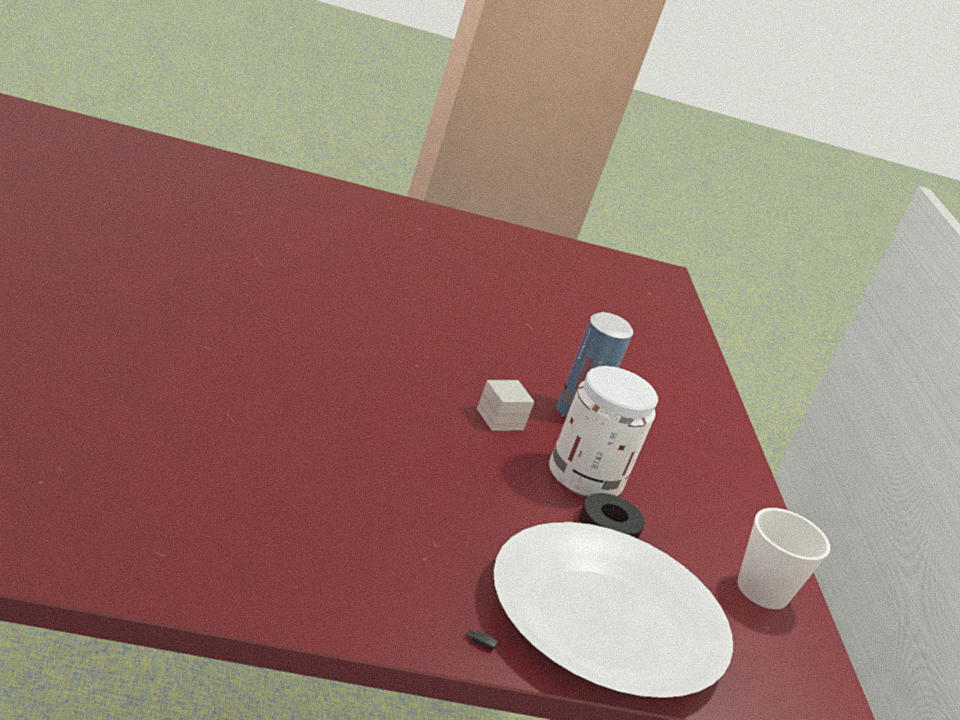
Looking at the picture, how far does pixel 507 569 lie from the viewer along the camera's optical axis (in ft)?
4.383

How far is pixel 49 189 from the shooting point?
5.788 feet

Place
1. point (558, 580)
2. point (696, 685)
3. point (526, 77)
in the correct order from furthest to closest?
point (526, 77)
point (558, 580)
point (696, 685)

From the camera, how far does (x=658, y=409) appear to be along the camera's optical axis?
1750 mm

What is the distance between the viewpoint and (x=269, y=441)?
143.4 centimetres

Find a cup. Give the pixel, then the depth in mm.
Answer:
(777,567), 1412 mm

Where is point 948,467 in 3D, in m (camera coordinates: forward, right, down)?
(1.882, 0.648, 0.149)

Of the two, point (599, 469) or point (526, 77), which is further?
point (526, 77)

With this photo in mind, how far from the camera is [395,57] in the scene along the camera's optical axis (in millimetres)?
5272

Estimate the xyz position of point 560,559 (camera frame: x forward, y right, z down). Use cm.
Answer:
(139.5, 8.2, 20.4)

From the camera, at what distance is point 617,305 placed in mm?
1982

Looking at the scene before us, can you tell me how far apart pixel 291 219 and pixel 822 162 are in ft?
14.093

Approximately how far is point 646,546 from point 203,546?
0.466 meters

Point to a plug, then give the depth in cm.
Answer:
[482, 639], 125.5 cm

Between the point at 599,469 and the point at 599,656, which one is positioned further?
the point at 599,469

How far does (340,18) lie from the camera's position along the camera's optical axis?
17.999 feet

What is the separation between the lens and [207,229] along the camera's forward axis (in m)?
1.801

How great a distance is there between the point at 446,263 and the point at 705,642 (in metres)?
0.770

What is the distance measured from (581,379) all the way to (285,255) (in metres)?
0.449
